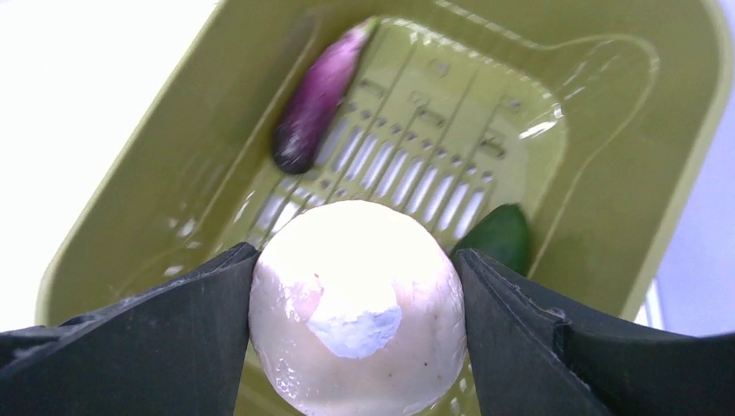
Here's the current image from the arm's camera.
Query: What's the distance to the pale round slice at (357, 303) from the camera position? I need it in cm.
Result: 10.5
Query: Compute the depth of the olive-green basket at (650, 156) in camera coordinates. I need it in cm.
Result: 22.8
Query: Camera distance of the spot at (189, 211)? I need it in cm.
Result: 28.6
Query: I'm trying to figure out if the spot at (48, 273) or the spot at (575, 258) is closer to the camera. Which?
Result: spot at (48, 273)
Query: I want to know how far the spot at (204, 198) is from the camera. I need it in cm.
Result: 29.8
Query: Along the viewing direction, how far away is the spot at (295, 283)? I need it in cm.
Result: 11.3
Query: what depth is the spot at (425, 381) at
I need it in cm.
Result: 11.1
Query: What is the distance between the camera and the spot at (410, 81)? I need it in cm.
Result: 35.5
